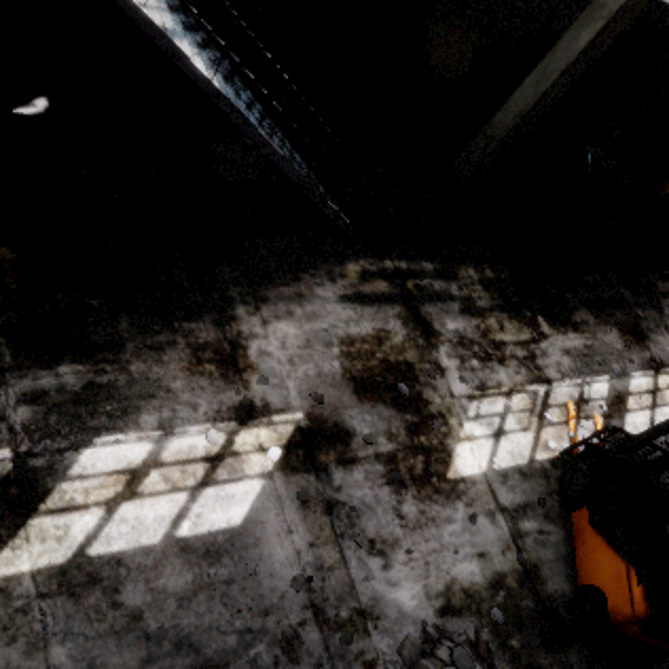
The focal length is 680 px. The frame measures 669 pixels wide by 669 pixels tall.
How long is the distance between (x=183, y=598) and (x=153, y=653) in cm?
59

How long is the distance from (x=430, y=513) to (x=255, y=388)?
9.16 ft

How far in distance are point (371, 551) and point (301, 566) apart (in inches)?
38.2

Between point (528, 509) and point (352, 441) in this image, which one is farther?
point (528, 509)

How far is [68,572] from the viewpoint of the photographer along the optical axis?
20.4ft

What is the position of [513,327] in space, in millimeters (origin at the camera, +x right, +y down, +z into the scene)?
(3029, -75, 11712)

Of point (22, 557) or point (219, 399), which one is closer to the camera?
point (22, 557)

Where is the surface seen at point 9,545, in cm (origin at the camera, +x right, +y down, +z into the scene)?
(-303, 198, 610)

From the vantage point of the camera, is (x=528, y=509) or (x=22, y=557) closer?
(x=22, y=557)

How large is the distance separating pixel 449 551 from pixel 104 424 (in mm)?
4534

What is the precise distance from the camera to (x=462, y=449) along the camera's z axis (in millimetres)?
9588

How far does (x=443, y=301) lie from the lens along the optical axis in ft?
36.6

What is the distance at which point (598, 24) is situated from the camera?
10436 millimetres

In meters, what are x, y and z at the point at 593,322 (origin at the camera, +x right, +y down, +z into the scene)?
(4.87, -0.16, 13.01)

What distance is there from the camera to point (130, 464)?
7.08 meters

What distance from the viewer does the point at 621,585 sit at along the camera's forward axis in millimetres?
8402

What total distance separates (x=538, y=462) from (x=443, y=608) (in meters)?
3.11

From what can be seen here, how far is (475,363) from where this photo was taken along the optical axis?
422 inches

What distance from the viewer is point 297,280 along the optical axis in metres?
9.78

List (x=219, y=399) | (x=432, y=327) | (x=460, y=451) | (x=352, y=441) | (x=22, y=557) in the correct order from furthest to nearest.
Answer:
1. (x=432, y=327)
2. (x=460, y=451)
3. (x=352, y=441)
4. (x=219, y=399)
5. (x=22, y=557)

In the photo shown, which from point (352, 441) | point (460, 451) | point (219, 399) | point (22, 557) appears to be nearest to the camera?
point (22, 557)

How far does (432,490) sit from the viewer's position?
8.93 metres

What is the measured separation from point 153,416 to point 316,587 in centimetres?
264
